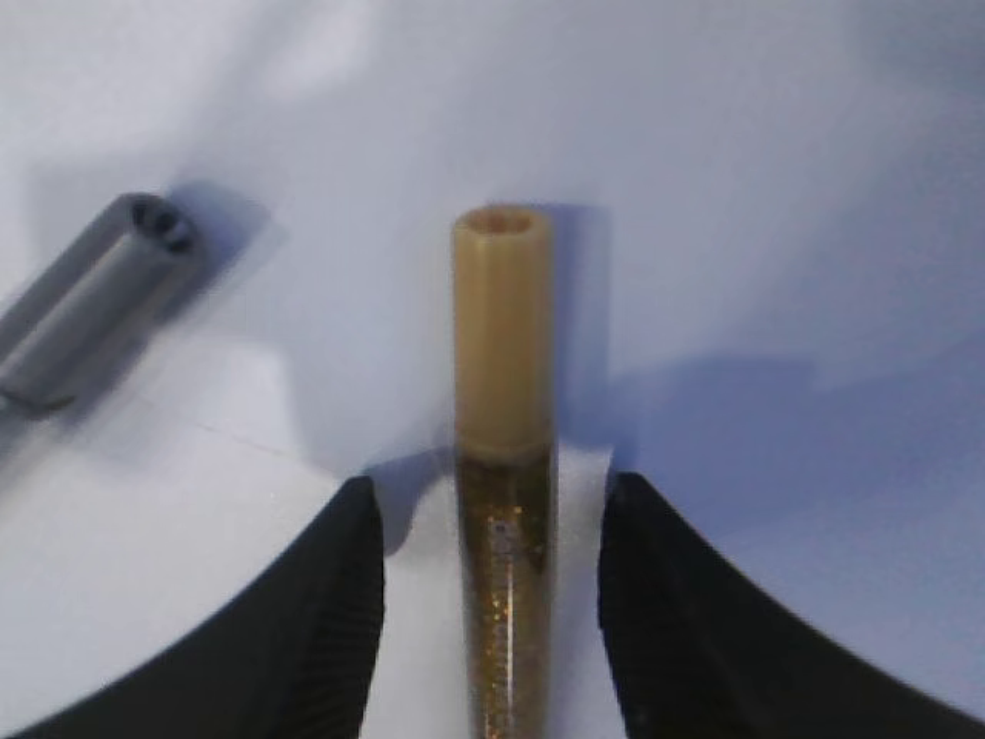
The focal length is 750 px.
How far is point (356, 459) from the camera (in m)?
0.117
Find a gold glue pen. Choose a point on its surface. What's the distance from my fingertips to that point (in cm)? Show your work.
Where the fingertips would meet: pixel (487, 499), depth ≈ 12.1 cm
Gold glue pen: pixel (504, 265), depth ≈ 9.0 cm
Forward = object depth − fingertip depth = 9.0 − 12.1 = -3.1 cm
Right of the fingertips ≈ 0.2 cm
Down from the fingertips ≈ -3.4 cm
Straight-line distance = √(forward² + right² + down²) = √((-3.1)² + 0.2² + (-3.4)²) = 4.6 cm
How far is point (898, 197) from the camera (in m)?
0.096
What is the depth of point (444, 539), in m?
0.124
